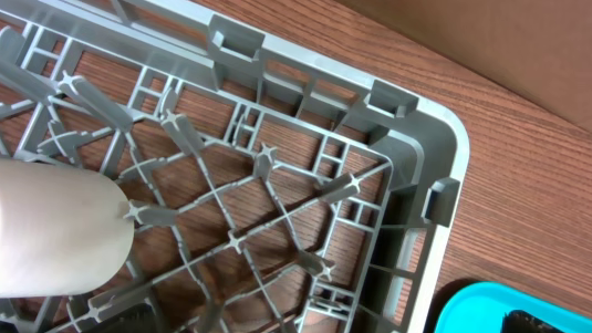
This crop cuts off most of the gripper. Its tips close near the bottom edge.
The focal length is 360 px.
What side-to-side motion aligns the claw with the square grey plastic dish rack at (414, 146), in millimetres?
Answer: right 60
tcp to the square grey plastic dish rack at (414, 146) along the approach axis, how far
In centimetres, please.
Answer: 17.5
